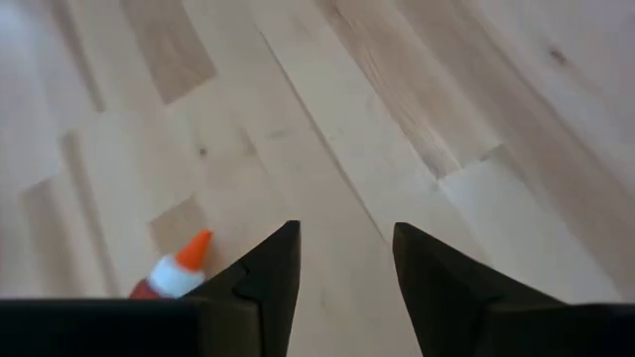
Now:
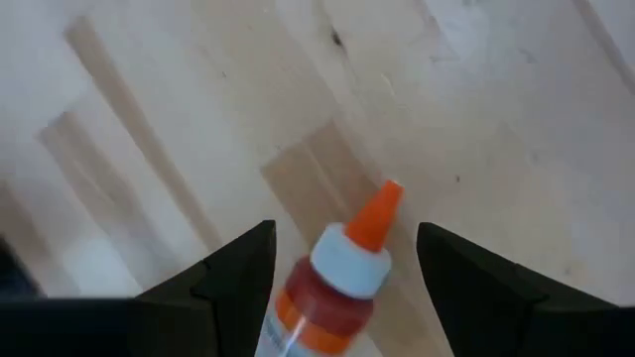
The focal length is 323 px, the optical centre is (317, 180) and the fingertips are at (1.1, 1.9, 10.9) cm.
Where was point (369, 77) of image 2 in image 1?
[216, 173]
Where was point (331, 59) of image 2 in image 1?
[198, 162]
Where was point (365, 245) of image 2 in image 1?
[189, 267]
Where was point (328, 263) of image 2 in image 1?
[163, 279]
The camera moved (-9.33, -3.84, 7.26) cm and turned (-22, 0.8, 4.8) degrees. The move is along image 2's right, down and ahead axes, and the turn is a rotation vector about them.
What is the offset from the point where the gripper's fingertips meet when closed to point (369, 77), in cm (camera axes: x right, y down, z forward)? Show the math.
In image 1: (216, 173)
Lens distortion: small
Corrected for the turn = (216, 173) rotated by (22, -0.8, -4.8) degrees = (197, 51)
Parallax in x = 197 - 369 = -172 px
Pixels from centre = 197 - 317 = -120 px
Depth = (focal length * move right - pixels from centre * move ahead) / parallax = (323 * (-9.33) - (-120) * 7.26) / (-172) = (-3013.59 - (-871.2)) / (-172) = -2142.39 / (-172) = 12.5 cm
Right of the camera = (x - centre x) * depth / focal length = (369 - 317) * 12.5 / 323 = 2.0 cm
Down from the camera = (y - centre y) * depth / focal length = (77 - 180) * 12.5 / 323 = -4.0 cm
Offset = (right, down, depth) - fingertips = (2.0, -4.0, 12.5) - (1.1, 1.9, 10.9) = (0.9, -5.9, 1.6) cm
Between the fingers? no
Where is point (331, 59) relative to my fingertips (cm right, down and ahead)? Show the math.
In image 1: (198, 162)
Lens distortion: small
Corrected for the turn = (198, 162) rotated by (22, -0.8, -4.8) degrees = (174, 40)
Parallax in x = 174 - 331 = -157 px
Pixels from centre = 174 - 317 = -143 px
Depth = (focal length * move right - pixels from centre * move ahead) / parallax = (323 * (-9.33) - (-143) * 7.26) / (-157) = (-3013.59 - (-1038.18)) / (-157) = -1975.41 / (-157) = 12.6 cm
Right of the camera = (x - centre x) * depth / focal length = (331 - 317) * 12.6 / 323 = 0.5 cm
Down from the camera = (y - centre y) * depth / focal length = (59 - 180) * 12.6 / 323 = -4.7 cm
Offset = (right, down, depth) - fingertips = (0.5, -4.7, 12.6) - (1.1, 1.9, 10.9) = (-0.6, -6.6, 1.7) cm
Between the fingers? no
